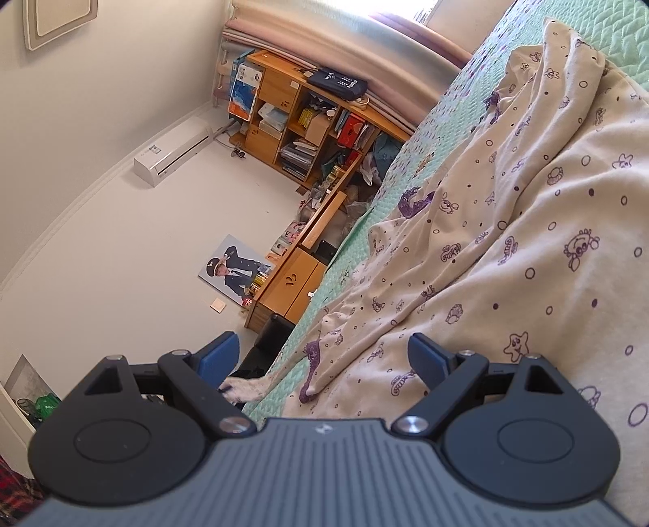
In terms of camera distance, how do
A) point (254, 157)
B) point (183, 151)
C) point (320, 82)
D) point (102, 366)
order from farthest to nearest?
point (254, 157) > point (183, 151) > point (320, 82) > point (102, 366)

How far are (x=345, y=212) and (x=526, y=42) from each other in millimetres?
2194

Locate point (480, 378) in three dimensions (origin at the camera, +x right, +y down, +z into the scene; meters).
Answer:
(0.043, 0.032, 0.072)

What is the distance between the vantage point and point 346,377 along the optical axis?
0.678 feet

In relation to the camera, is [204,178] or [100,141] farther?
[204,178]

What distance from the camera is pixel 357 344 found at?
242 mm

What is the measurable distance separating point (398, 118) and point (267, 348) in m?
1.868

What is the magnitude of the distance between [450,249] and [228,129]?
3.137 meters

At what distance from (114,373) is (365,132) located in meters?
2.323

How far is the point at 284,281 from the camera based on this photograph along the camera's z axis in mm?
1662

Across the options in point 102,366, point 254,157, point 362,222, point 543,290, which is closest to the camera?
point 102,366

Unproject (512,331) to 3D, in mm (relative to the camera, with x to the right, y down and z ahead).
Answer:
(72, 26, 99)

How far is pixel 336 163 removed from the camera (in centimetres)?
237.0

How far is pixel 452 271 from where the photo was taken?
0.587 feet

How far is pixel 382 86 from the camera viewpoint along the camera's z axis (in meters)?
1.988

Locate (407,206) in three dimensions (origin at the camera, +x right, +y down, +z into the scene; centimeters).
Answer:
(12.1, -8.7, 43.5)

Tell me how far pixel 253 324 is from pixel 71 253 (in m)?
1.554

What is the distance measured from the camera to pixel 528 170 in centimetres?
13.4

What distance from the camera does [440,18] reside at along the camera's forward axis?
1.514 m

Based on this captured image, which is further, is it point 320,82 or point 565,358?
point 320,82

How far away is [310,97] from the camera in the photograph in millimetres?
2232

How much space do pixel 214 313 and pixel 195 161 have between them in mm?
1473
